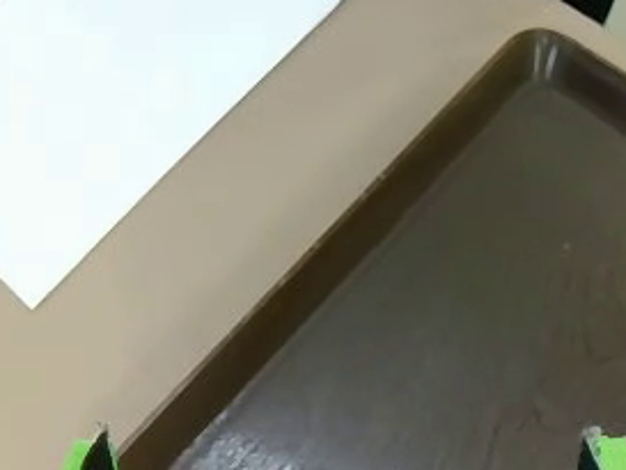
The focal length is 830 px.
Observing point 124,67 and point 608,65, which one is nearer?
point 608,65

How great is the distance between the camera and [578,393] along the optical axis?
426 millimetres

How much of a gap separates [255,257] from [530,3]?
0.853 ft

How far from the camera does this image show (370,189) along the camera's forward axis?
45.7cm

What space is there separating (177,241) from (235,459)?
13.4 centimetres

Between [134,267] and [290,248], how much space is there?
92 millimetres

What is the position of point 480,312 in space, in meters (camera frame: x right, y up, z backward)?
(0.092, -0.043, -0.450)

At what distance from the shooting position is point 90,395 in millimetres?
449

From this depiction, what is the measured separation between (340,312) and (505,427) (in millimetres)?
109

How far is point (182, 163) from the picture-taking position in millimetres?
508

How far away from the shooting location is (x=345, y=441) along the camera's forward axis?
16.74 inches

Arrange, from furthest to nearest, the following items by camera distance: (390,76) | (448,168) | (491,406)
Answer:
(390,76) → (448,168) → (491,406)

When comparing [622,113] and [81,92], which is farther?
[81,92]

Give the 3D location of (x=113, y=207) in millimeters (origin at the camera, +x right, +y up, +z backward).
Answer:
(-122, 16, -497)

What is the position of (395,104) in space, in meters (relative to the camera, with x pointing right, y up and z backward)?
(0.052, 0.082, -0.516)

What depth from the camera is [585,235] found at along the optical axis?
46.4cm

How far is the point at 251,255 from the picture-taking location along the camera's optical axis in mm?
479

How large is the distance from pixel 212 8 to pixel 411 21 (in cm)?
13.8

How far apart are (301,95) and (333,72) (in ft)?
0.09

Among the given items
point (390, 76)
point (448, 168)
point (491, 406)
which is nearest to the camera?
point (491, 406)

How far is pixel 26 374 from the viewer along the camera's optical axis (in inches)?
17.99

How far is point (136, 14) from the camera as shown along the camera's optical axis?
1.838 ft

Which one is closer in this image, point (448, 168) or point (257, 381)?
point (257, 381)
